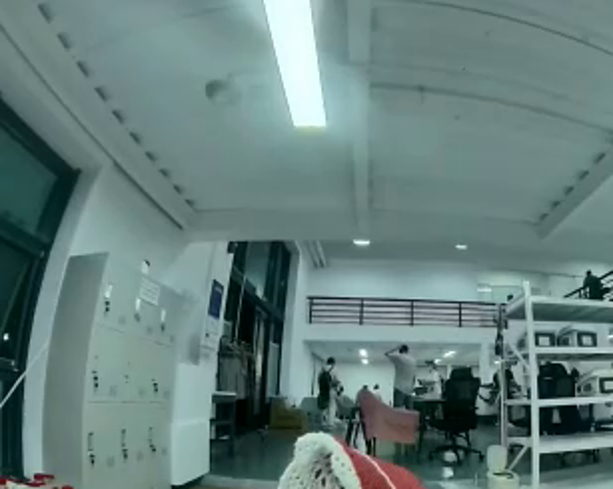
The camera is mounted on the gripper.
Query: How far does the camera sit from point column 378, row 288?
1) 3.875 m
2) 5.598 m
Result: 2)
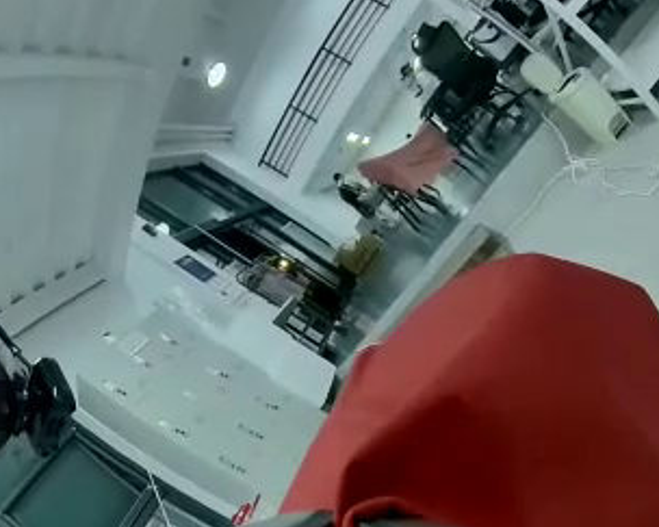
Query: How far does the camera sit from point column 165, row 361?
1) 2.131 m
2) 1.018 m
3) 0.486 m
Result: 1)
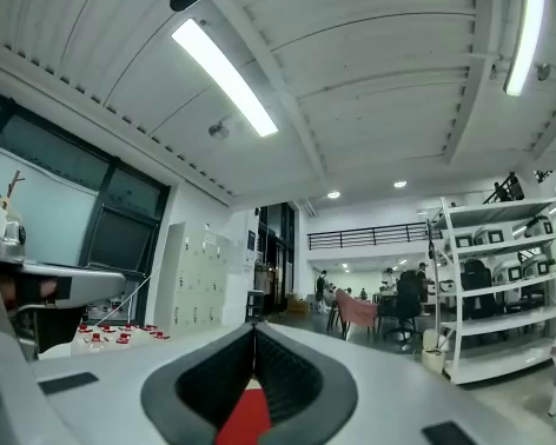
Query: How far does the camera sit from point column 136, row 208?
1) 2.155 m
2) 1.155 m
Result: 1)
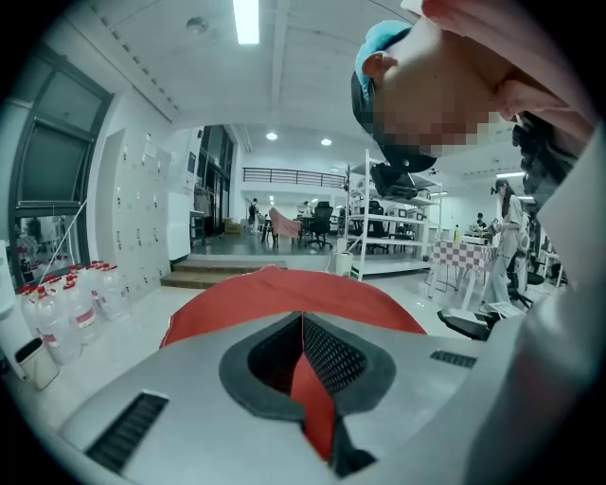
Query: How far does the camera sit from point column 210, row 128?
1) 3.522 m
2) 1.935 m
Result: 1)
